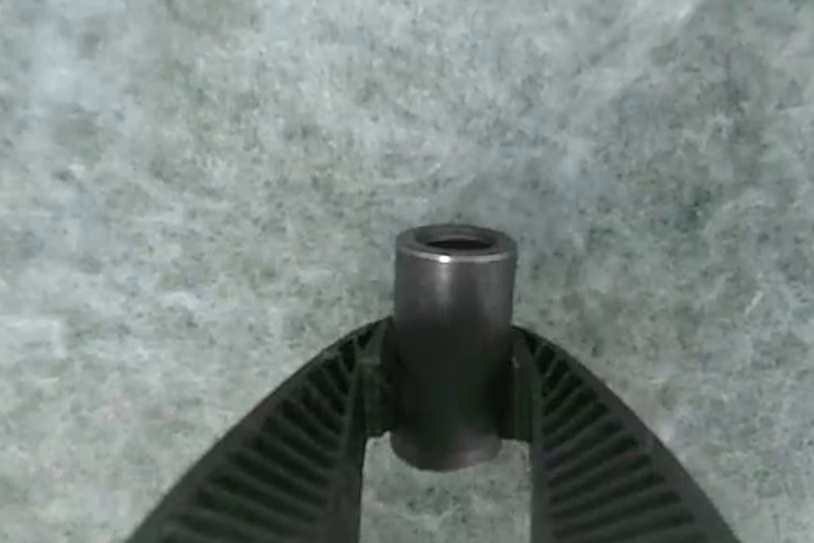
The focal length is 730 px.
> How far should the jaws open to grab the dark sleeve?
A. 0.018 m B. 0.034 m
A
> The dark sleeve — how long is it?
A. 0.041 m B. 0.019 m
A
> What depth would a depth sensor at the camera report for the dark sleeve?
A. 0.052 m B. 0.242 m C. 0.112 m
C
